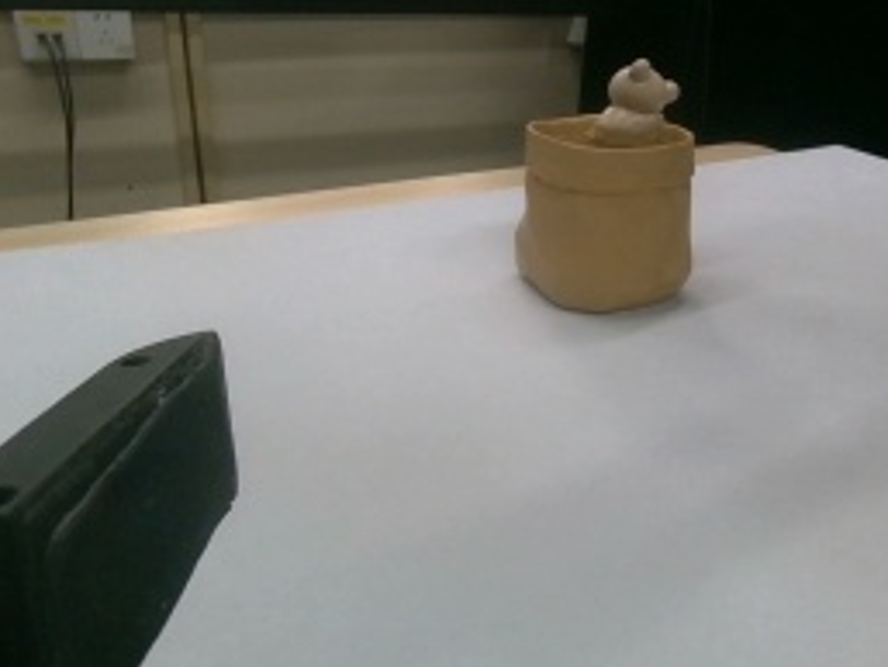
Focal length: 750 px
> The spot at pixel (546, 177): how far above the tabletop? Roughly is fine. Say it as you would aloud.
Six centimetres
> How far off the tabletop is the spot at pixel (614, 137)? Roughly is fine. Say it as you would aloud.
Seven centimetres
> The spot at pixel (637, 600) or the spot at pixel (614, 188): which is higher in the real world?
The spot at pixel (614, 188)
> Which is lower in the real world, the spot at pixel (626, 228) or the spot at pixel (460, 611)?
The spot at pixel (460, 611)
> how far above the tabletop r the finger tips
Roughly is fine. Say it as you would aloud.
Ten centimetres
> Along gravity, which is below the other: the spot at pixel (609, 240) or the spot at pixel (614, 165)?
The spot at pixel (609, 240)
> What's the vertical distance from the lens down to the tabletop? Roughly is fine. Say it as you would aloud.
Fifteen centimetres
